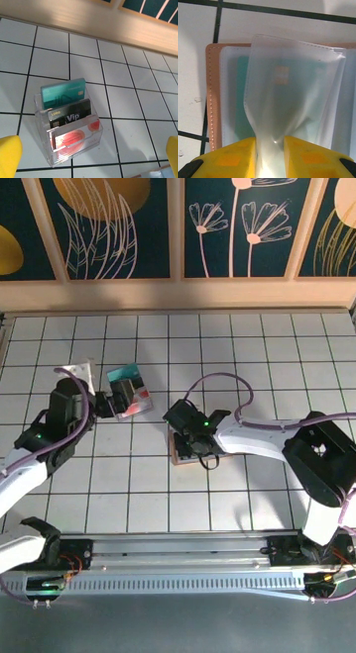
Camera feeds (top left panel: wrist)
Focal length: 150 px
After going 40 centimeters forward, am I still short of the black VIP card at (71, 115)? Write 1 for yes and 0 for no. -> 0
To grab the teal card at (63, 95), do I steer left or right? -> Left.
Robot self-check: advance 30 centimeters in gripper direction; still short of the red-and-white card at (72, 137)? Write 1 for yes and 0 for no. -> 0
L/R offset to the red-and-white card at (72, 137) from the tips in centimeters? -> Left: 3.6 centimeters.
